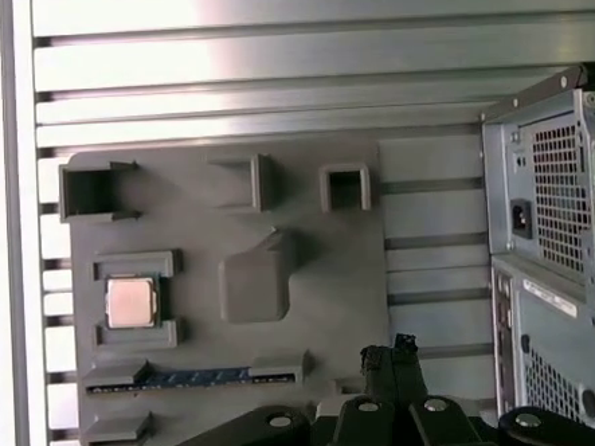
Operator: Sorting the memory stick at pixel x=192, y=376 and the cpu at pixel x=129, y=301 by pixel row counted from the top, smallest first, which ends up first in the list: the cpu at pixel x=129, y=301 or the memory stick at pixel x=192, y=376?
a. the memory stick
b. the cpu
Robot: b.
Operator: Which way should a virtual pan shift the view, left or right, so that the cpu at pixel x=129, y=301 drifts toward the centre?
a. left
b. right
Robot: a.
